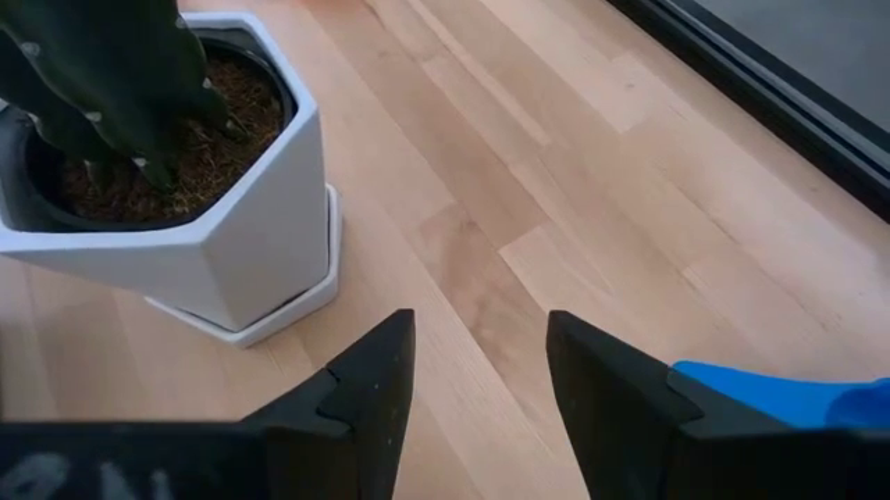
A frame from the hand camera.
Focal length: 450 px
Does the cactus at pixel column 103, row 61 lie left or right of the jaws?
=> Easy: left.
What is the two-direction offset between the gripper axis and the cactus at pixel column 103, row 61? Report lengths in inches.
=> Move 4.7 in left and 2.4 in up.
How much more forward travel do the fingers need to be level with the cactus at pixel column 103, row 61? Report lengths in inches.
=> 2.2 in ahead.
